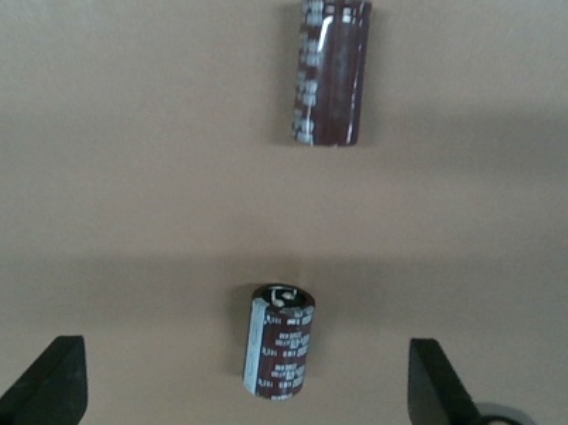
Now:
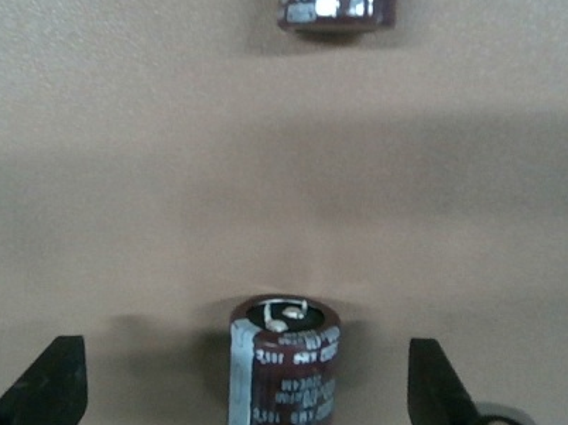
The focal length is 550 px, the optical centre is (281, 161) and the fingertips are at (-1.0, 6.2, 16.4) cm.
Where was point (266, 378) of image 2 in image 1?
[270, 331]
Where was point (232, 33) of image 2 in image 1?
[263, 131]
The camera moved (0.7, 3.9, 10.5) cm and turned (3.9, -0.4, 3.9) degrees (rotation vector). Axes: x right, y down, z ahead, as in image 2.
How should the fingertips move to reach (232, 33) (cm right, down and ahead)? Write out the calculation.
Match in image 1: (263, 131)
Lens distortion: small
With the camera's turn undone = (263, 131) rotated by (-3.9, 0.4, -3.9) degrees = (266, 170)
Shift in y = 170 - 33 = 137 px
Pixels from centre = 170 - 161 = 9 px
Depth = (focal length * move down - pixels from centre * move ahead) / shift = (550 * 3.9 - 9 * 10.5) / 137 = (2145 - 94.5) / 137 = 2050.5 / 137 = 15.0 cm
Right of the camera = (x - centre x) * depth / focal length = (232 - 281) * 15.0 / 550 = -1.3 cm
Down from the camera = (y - centre y) * depth / focal length = (33 - 161) * 15.0 / 550 = -3.5 cm
Offset = (right, down, depth) - fingertips = (-1.3, -3.5, 15.0) - (-1.0, 6.2, 16.4) = (-0.3, -9.7, -1.4) cm
Is that point where the fingertips would close? no
